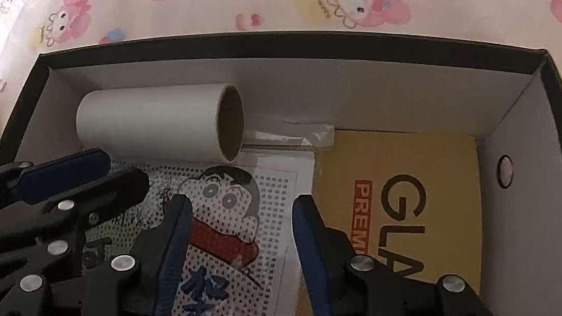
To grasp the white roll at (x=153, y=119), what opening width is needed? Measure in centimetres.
4.1 cm

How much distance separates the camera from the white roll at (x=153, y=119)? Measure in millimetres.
166 mm

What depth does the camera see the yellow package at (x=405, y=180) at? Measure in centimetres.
16.9 cm

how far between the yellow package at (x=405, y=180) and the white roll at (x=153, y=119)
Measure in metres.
0.150 m

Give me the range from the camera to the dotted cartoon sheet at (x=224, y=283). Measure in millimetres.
150 mm

